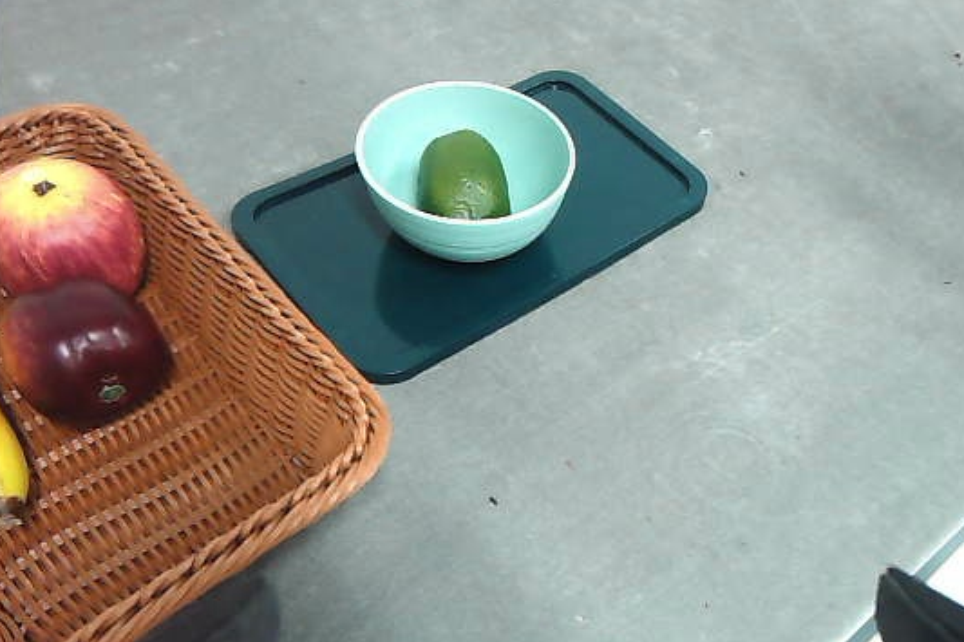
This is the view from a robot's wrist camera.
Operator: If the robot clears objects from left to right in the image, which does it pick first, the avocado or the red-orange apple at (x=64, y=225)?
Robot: the red-orange apple
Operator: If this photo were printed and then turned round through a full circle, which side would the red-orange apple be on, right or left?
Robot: left
